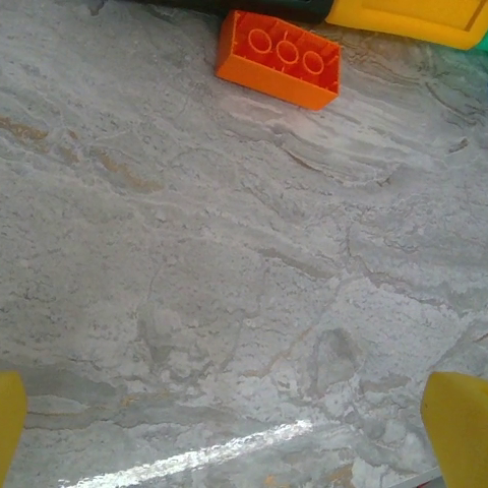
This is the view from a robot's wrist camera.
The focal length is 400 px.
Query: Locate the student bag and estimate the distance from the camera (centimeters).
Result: I'd need a view that shows the student bag, and this one doesn't.
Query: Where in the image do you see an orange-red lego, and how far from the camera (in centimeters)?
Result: (x=279, y=72), 19.6 cm
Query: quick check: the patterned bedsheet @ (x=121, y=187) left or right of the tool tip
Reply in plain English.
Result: There isn't a patterned bedsheet in this view.
